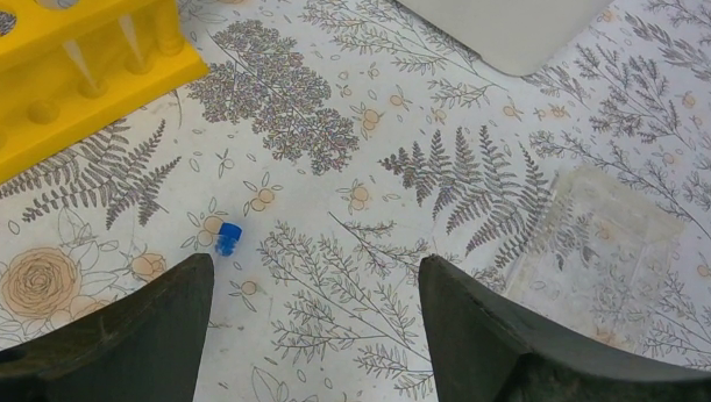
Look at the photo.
Out of the spot at pixel (78,143) and the spot at pixel (589,345), which one is the farther away? Answer: spot at pixel (78,143)
Out of the spot at pixel (566,309) and the spot at pixel (94,383), which one is the farther away? Answer: spot at pixel (566,309)
Out of the spot at pixel (397,91) and the spot at pixel (111,112), which one is the farther away? Answer: spot at pixel (397,91)
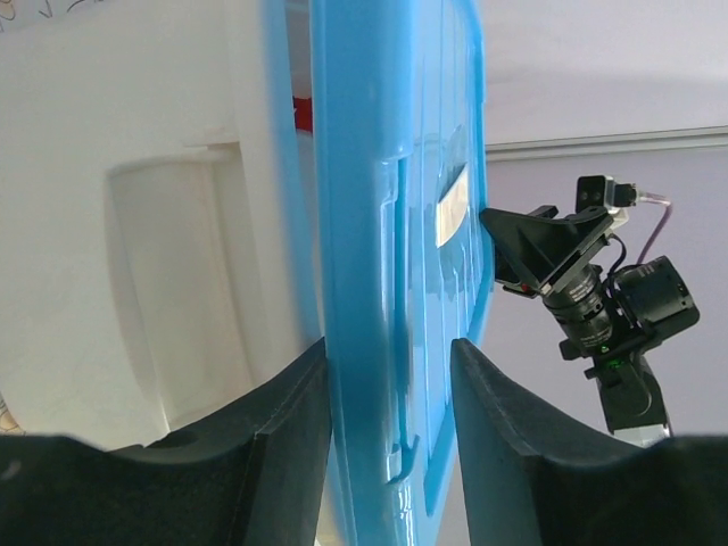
Out of the spot at pixel (708,88) and the spot at pixel (385,353), which one is the farther away? Answer: spot at pixel (708,88)
Out of the spot at pixel (52,259) and the spot at pixel (589,229), which one is the farther away? Answer: spot at pixel (589,229)
Out of the spot at pixel (484,427) and the spot at pixel (705,112), which one is the farther away? Answer: spot at pixel (705,112)
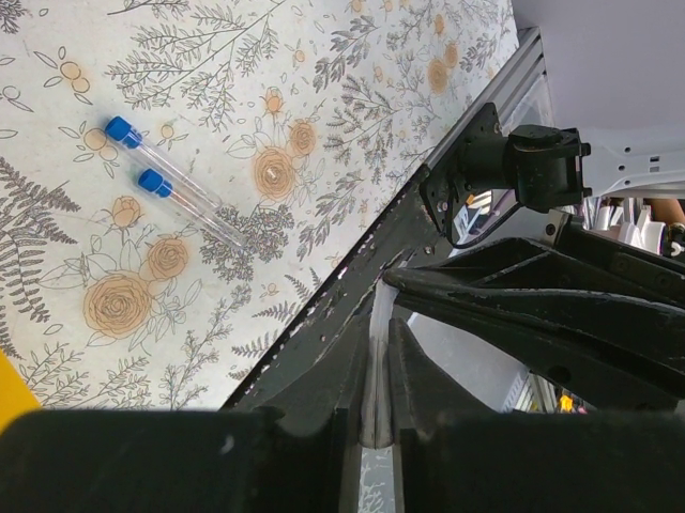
Out of the spot at pixel (580,110) and the spot at pixel (78,220), which one is the farther away? Answer: spot at pixel (580,110)
Out of the spot at pixel (358,28) and the spot at pixel (124,395), which one is the farther away? Answer: spot at pixel (358,28)
Out of the spot at pixel (470,224) and the spot at pixel (567,107), which one is the farther away? Answer: spot at pixel (567,107)
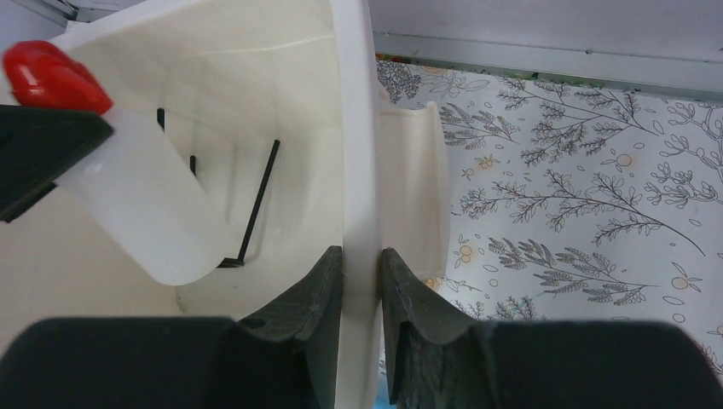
Out of the spot at pixel (437,90) and the spot at pixel (325,306), which one is the farther away? Answer: spot at pixel (437,90)
Out of the spot at pixel (178,92) and the spot at pixel (343,302), which one is the farther away? Answer: spot at pixel (178,92)
